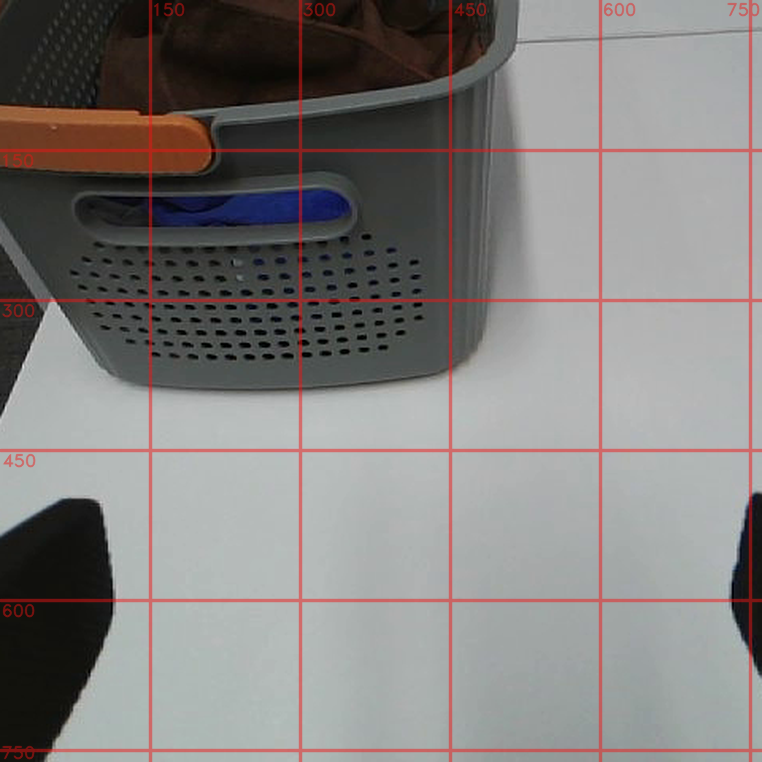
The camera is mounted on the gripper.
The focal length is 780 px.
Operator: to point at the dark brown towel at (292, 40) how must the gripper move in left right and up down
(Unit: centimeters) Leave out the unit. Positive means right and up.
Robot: -7.1, 7.6
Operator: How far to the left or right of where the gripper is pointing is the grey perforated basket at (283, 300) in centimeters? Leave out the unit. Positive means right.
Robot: -6.5
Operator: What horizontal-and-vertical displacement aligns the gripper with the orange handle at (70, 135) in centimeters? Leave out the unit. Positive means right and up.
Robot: -13.1, 4.1
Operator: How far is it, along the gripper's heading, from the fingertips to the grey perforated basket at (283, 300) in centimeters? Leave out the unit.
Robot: 26.7
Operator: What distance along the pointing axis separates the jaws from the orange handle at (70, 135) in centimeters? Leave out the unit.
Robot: 21.0
